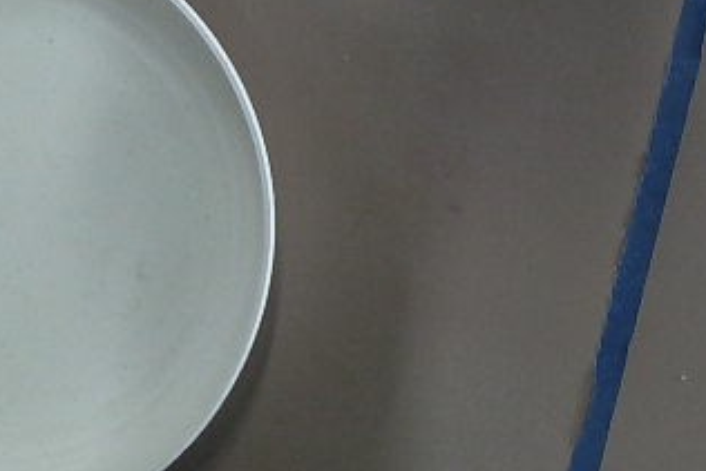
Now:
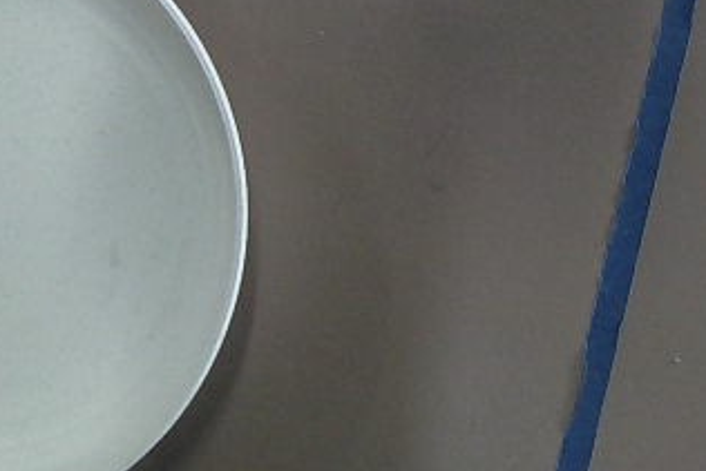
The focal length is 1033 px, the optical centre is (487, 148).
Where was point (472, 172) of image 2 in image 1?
[488, 195]
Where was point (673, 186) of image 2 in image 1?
[681, 210]
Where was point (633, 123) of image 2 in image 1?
[644, 150]
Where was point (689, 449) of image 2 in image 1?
[693, 464]
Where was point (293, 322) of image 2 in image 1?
[313, 337]
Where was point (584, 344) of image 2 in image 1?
[594, 362]
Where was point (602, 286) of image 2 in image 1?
[612, 306]
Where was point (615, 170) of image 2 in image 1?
[626, 194]
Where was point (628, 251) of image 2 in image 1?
[638, 272]
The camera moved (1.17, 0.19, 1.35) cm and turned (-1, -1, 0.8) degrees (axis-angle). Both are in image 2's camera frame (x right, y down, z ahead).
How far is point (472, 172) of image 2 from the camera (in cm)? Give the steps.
Same point in image 1: (488, 195)
Lens distortion: small
With the camera's turn undone = (488, 195) rotated by (1, 1, -0.8) degrees = (507, 177)
Parallax in x = 507 - 472 = 35 px
Pixels from centre = 507 - 487 = 20 px
Depth = (focal length × move right - pixels from centre × move ahead) / parallax = (1033 × 1.17 - 20 × 1.35) / 35 = (1208.61 - 27) / 35 = 1181.61 / 35 = 33.8 cm
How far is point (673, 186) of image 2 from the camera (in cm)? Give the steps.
Same point in image 1: (681, 210)
Lens distortion: small
With the camera's turn undone = (681, 210) rotated by (1, 1, -0.8) degrees = (700, 189)
Parallax in x = 700 - 673 = 27 px
Pixels from centre = 700 - 487 = 213 px
Depth = (focal length × move right - pixels from centre × move ahead) / parallax = (1033 × 1.17 - 213 × 1.35) / 27 = (1208.61 - 287.55) / 27 = 921.06 / 27 = 34.1 cm
